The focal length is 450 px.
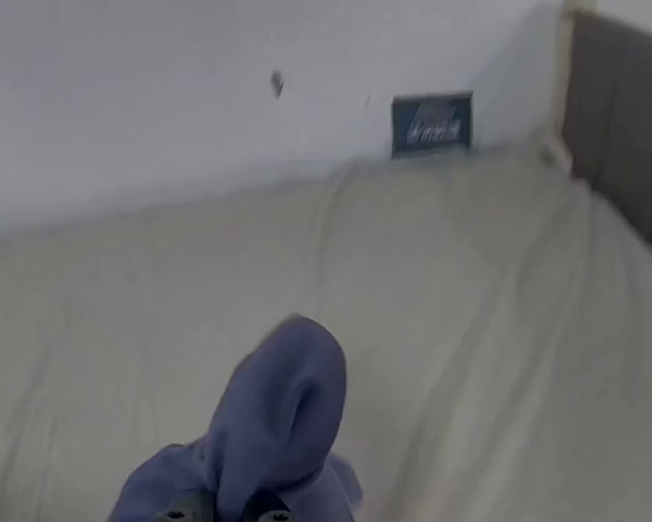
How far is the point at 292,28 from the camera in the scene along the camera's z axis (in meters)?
0.767

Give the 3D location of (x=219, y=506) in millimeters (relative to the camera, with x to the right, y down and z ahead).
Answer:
(-24, 61, 97)

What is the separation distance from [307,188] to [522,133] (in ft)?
1.688

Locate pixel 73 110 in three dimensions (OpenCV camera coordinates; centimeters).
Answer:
(-49.0, -31.5, 77.0)

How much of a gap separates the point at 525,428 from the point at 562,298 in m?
0.202

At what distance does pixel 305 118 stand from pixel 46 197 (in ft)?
1.952

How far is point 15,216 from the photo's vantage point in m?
0.869

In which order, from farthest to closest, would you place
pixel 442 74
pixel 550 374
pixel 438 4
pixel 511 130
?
pixel 511 130 > pixel 442 74 > pixel 438 4 > pixel 550 374

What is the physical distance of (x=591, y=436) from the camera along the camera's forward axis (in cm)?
38.8

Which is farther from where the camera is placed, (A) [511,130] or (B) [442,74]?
(A) [511,130]

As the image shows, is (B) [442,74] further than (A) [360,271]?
Yes

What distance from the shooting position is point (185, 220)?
77.1 cm

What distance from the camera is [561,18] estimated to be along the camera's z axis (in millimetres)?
769

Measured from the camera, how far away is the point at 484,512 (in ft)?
1.131

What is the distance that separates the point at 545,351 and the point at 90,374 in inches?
21.48

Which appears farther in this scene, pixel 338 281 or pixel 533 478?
pixel 338 281

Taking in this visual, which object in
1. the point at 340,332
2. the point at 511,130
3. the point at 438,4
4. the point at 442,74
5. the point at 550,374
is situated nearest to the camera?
the point at 550,374

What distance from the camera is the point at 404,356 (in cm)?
49.5

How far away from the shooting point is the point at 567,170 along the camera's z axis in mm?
826

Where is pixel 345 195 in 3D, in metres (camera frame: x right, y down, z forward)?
(0.036, -0.116, 0.796)

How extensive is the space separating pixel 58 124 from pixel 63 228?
0.221 m

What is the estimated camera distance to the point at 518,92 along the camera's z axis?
0.890 m

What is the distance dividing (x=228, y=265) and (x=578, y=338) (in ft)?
1.589
